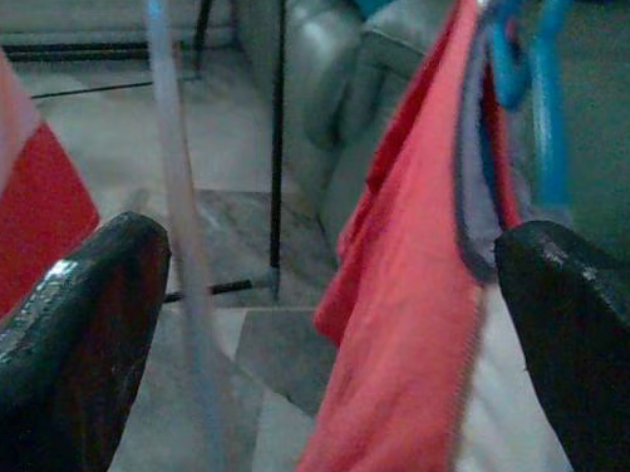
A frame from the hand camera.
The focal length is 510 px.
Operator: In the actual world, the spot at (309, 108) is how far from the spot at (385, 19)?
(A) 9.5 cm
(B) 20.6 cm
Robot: (B) 20.6 cm
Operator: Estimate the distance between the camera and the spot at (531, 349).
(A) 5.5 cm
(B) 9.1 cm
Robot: (B) 9.1 cm
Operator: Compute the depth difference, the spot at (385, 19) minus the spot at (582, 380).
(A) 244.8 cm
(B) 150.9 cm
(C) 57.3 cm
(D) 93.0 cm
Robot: (C) 57.3 cm
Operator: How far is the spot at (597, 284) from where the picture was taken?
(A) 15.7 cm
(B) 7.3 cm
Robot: (B) 7.3 cm
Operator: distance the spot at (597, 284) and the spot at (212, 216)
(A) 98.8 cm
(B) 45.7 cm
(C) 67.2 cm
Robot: (A) 98.8 cm
